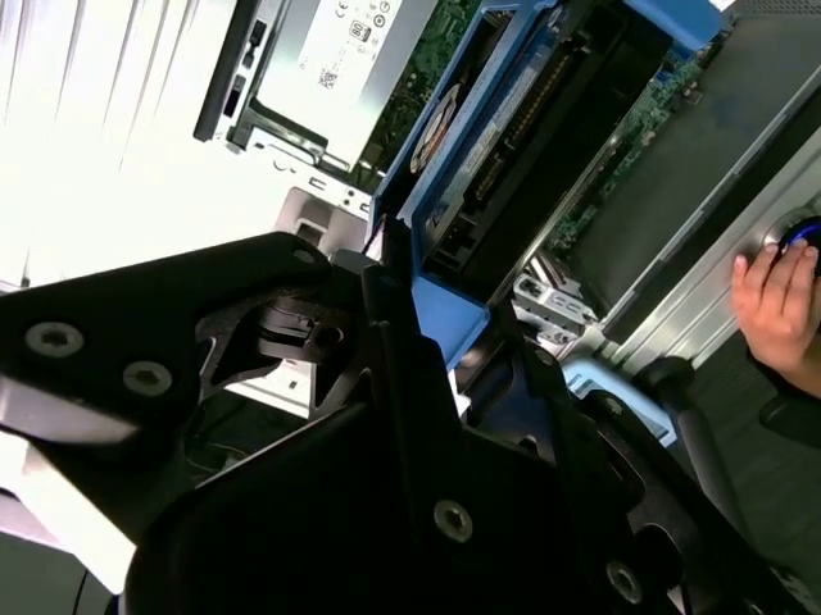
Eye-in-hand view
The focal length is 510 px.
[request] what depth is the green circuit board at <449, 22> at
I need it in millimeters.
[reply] 428 mm
